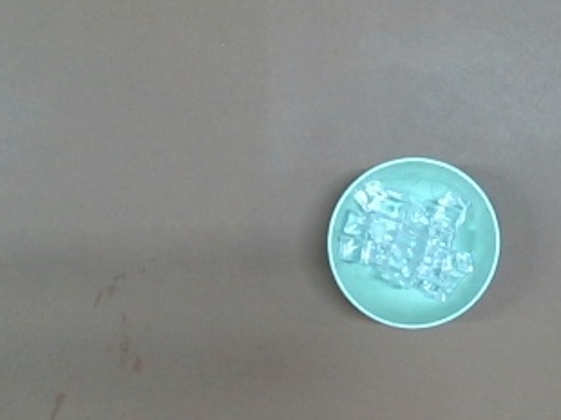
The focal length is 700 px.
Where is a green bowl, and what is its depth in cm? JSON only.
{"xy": [420, 176], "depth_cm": 56.6}
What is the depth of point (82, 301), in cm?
60.6
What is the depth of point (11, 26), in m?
0.575
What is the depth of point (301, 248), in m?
0.599
